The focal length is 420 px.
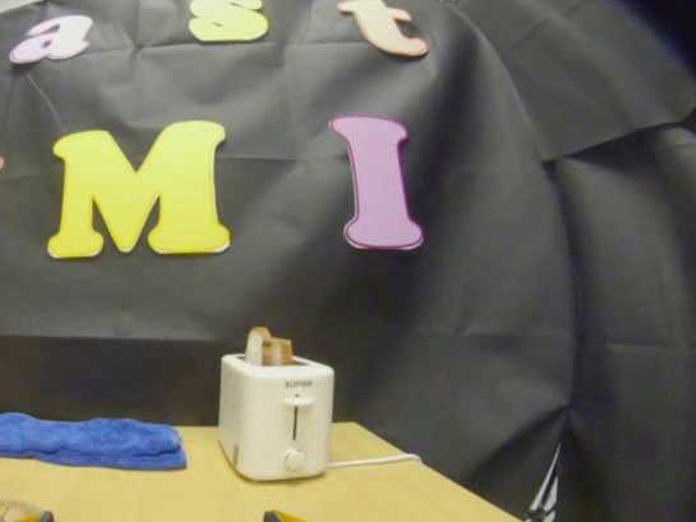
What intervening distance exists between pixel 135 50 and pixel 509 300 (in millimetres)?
1047

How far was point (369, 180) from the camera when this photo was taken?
800 mm

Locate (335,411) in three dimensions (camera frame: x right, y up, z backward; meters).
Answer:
(-0.010, -0.306, -0.718)

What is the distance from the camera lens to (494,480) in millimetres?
750

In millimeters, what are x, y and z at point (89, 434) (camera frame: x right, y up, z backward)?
(-377, -298, -475)

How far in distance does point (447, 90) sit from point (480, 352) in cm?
66.5

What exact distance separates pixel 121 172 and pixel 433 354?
720 mm

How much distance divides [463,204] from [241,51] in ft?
2.033

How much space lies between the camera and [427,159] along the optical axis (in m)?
0.849

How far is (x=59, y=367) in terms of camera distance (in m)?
0.575

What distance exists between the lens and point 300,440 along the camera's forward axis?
1.517 ft

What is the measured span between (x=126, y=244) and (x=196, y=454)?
0.443 m

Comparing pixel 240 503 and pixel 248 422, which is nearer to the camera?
pixel 240 503

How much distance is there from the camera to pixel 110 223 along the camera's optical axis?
67.1 centimetres

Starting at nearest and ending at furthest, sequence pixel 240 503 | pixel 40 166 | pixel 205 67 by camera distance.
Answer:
pixel 240 503, pixel 40 166, pixel 205 67

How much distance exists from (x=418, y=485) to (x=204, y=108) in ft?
2.800

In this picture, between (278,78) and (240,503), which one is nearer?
(240,503)

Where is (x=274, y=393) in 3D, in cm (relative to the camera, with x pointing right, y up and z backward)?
(-8.2, -17.8, -46.2)

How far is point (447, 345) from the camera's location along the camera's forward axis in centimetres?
77.3

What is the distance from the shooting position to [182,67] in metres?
0.815

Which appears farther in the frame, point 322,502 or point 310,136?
point 310,136

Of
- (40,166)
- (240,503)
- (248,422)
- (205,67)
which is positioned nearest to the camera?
(240,503)

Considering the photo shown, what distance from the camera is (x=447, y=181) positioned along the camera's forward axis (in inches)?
33.35
